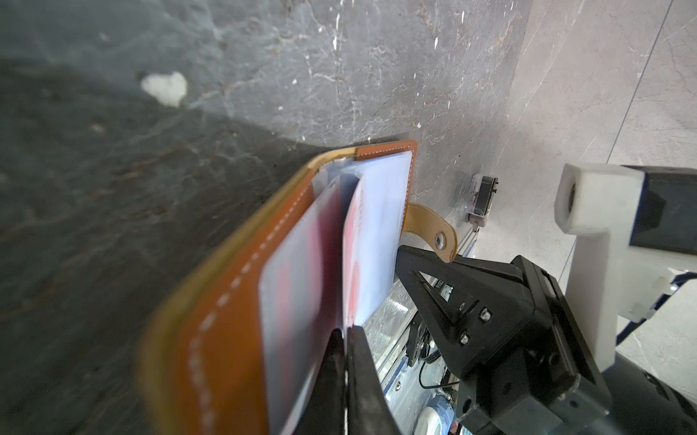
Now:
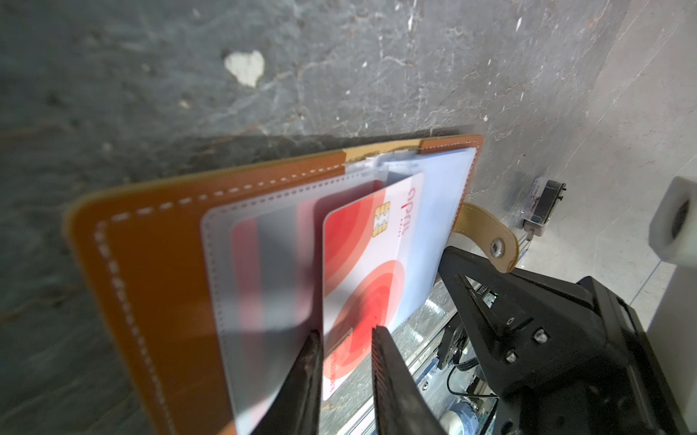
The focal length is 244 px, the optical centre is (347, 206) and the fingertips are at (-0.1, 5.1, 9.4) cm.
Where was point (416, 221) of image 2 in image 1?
[367, 223]
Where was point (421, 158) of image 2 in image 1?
[358, 164]
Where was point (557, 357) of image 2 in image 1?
[500, 331]
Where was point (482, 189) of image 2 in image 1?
[426, 189]
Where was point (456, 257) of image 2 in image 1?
[409, 255]
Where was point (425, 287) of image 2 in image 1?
[383, 286]
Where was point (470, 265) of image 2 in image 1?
[421, 260]
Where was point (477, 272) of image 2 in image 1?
[428, 265]
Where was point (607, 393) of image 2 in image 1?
[541, 353]
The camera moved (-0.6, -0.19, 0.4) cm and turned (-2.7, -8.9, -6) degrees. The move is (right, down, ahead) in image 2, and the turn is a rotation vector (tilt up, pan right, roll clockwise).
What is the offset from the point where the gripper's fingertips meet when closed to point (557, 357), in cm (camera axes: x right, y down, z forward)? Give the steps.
Same point in image 1: (500, 331)
Lens distortion: small
With the camera's turn undone = (500, 331) rotated by (2.7, 8.9, 6) degrees = (538, 349)
Parallax in x = 538 - 557 = -19 px
Pixels from centre = 538 - 347 = 191 px
Depth = (focal length · move right - pixels from centre · move ahead) / parallax = (244 · (-0.6) - 191 · 0.4) / (-19) = (-146.4 - 76.4) / (-19) = -222.8 / (-19) = 11.7 cm
Right of the camera ≈ 10.1 cm
Down from the camera ≈ 6.8 cm
Offset = (right, down, depth) - fingertips = (10.1, 6.8, 11.7) - (-0.1, 5.1, 9.4) = (10.2, 1.7, 2.3) cm
If I closed now, would that point be between the fingertips? no
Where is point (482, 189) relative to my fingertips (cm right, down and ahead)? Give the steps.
Same point in image 1: (426, 189)
Lens distortion: small
With the camera's turn undone = (426, 189) rotated by (2.7, 8.9, 6) degrees = (473, 187)
Parallax in x = 473 - 482 = -9 px, too small to triangulate
Depth by eye ≈ 19.2 cm
Right of the camera = (x - centre x) · depth / focal length = (482 - 347) · 19.2 / 244 = 10.6 cm
Down from the camera = (y - centre y) · depth / focal length = (189 - 206) · 19.2 / 244 = -1.3 cm
Offset = (right, down, depth) - fingertips = (10.6, -1.3, 19.2) - (-0.1, 5.1, 9.4) = (10.7, -6.4, 9.8) cm
If I closed now, would that point be between the fingertips? no
